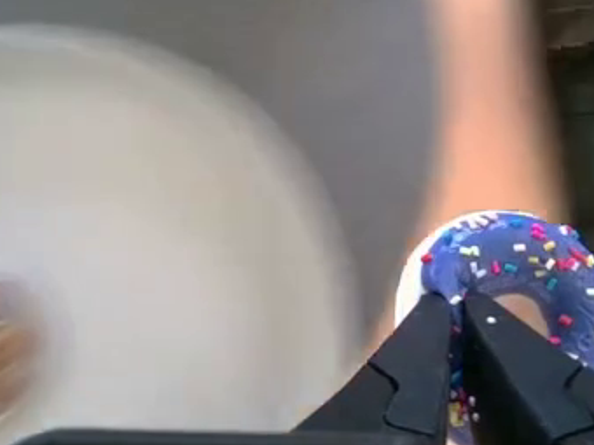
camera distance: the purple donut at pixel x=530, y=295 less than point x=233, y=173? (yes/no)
yes
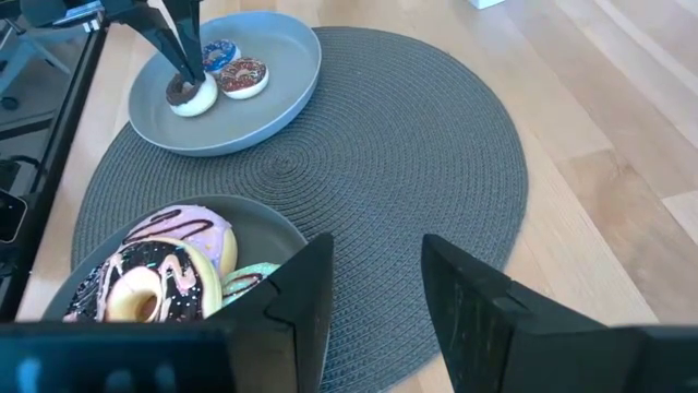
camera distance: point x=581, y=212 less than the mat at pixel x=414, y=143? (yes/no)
yes
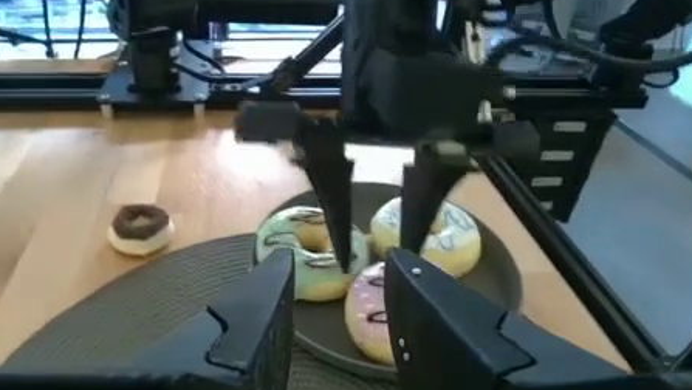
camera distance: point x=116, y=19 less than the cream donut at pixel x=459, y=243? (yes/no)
no
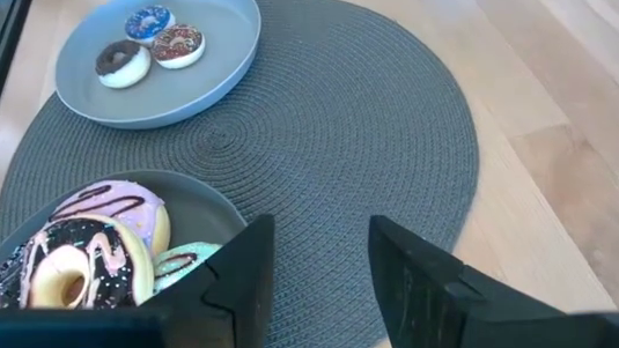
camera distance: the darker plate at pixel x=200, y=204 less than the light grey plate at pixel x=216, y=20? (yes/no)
yes
